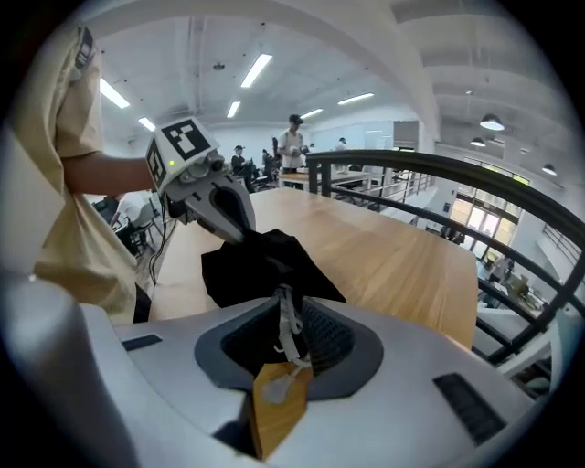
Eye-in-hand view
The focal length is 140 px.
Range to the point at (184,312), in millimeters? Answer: It's roughly 199 mm from the lens.
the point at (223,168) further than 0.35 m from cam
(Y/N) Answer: N
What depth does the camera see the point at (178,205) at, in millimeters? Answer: Somewhere near 146 mm.
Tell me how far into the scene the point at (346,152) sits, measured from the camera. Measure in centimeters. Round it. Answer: The point at (346,152) sits about 66 cm away.
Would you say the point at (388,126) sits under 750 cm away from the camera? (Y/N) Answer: Y
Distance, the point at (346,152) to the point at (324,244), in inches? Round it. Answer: Around 23 in, point to point.
